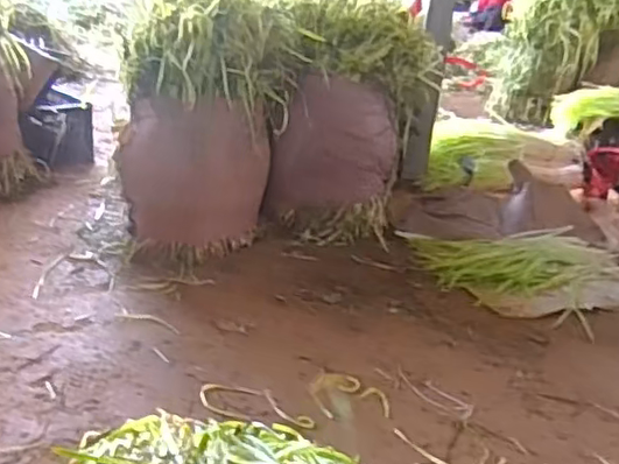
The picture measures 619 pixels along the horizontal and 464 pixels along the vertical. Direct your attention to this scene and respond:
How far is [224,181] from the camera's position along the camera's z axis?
192.7 cm

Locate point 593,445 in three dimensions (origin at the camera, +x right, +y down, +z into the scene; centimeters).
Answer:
(53.9, 40.9, 139.5)

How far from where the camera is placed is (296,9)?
2.053 metres

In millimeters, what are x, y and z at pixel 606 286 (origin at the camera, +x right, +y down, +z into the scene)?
(817, 152, 2044)

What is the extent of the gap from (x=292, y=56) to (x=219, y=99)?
254mm

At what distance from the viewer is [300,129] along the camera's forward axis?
2080mm

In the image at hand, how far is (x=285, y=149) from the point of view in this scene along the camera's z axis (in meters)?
2.098

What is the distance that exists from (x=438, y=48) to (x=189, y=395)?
1401 mm

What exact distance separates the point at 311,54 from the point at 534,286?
0.883 meters

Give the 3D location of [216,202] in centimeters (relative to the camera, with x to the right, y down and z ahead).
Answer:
(-25.8, -8.2, 193.8)

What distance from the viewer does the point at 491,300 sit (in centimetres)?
192.3

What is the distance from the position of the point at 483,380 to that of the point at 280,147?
89.7 centimetres

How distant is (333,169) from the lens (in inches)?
84.89

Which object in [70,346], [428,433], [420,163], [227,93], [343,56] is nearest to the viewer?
[428,433]

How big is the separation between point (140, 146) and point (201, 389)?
0.768m

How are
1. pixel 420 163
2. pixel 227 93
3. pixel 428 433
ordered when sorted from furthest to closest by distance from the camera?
pixel 420 163
pixel 227 93
pixel 428 433

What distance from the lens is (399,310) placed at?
1.839 metres

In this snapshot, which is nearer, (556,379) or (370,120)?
(556,379)

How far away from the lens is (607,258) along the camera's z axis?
2185mm

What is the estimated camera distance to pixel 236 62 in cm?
178.3

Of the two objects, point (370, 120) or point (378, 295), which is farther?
point (370, 120)

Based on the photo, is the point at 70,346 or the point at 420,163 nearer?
the point at 70,346

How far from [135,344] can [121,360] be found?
7.6cm
